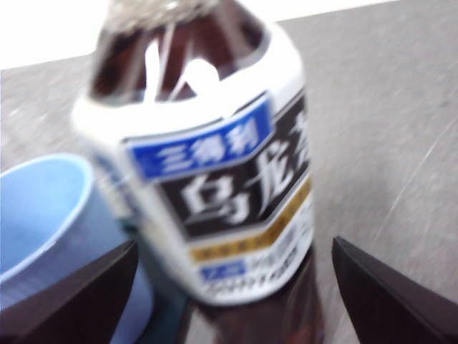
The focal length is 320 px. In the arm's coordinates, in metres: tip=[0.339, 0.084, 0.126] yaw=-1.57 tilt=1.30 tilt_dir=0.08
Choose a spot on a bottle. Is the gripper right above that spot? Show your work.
Bottle: pixel (215, 165)
Going straight down, the gripper lands at: (237, 248)
Gap right in the picture ≈ 0.010 m (measured parallel to the ground, though from here the point appears left of the landing spot)
Gap up in the picture ≈ -0.021 m (measured parallel to the ground, though from here the point appears above the landing spot)
Picture right, in the arm's axes = (cos(yaw), sin(yaw)) = (cos(-1.57), sin(-1.57)) = (0.001, -1.000)
Picture up, in the arm's axes = (-sin(yaw), cos(yaw)) = (1.000, 0.001)
Move = gap right × picture right + gap up × picture up = 0.010 × (0.001, -1.000) + (-0.021) × (1.000, 0.001) = (-0.021, -0.010) m
Target = tip + move = (0.339, 0.084) + (-0.021, -0.010) = (0.318, 0.074) m
Length of the move = √((-0.021)² + (-0.010)²) = 0.023 m
Lined up (within 0.02 m)? 0.023 ≥ 0.02, so no
